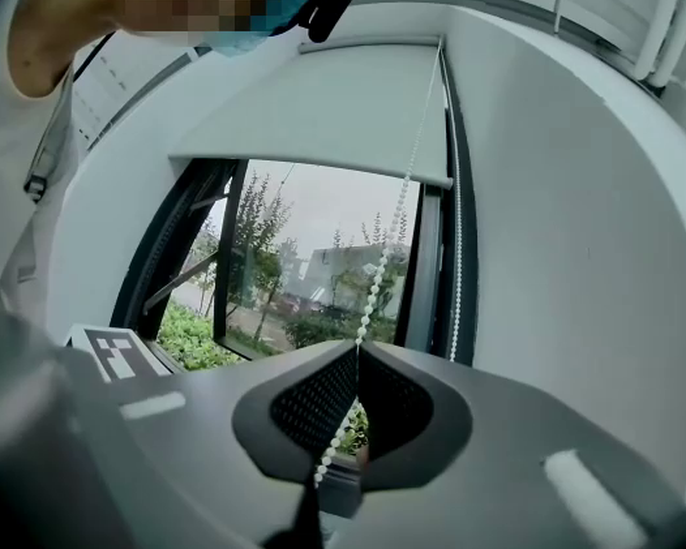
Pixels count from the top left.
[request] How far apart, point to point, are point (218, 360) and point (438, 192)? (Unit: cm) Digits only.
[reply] 106.4
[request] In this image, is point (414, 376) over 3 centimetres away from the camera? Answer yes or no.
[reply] Yes.
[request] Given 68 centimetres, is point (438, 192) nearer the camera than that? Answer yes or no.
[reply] Yes.
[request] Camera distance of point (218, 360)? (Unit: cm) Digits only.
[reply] 82.3
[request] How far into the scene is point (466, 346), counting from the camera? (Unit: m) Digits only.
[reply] 0.204
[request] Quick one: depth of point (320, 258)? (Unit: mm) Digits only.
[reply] 580
